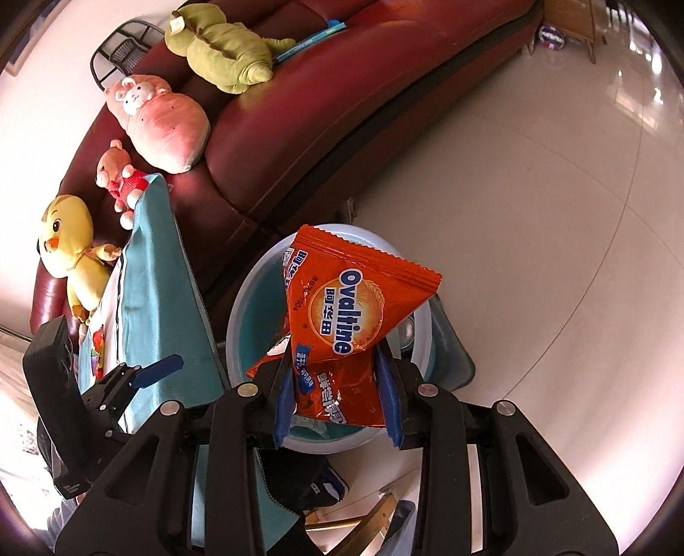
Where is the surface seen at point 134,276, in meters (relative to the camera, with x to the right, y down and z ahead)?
(-0.407, 0.001, 0.411)

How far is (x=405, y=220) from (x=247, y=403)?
71.6 centimetres

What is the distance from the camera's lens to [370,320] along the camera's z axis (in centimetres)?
9.8

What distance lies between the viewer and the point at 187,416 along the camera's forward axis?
0.066m

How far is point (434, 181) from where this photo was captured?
28.17 inches

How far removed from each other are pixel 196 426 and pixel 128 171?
0.962 metres

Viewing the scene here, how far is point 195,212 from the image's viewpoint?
535 mm

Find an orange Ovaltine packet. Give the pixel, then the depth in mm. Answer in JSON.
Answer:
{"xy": [346, 312], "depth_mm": 99}

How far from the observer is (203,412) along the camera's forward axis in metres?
0.071

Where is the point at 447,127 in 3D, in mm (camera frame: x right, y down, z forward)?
(378, -514, 751)

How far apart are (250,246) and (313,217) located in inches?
7.10

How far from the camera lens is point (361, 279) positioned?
0.101 meters

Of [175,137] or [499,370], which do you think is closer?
[499,370]

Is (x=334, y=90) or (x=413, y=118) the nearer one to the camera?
(x=334, y=90)

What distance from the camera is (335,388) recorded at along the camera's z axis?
0.334 feet

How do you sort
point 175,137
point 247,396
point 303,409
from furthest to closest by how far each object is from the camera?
point 175,137 > point 303,409 > point 247,396

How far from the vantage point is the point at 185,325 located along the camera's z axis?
0.291m

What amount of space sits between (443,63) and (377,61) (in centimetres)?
22.5
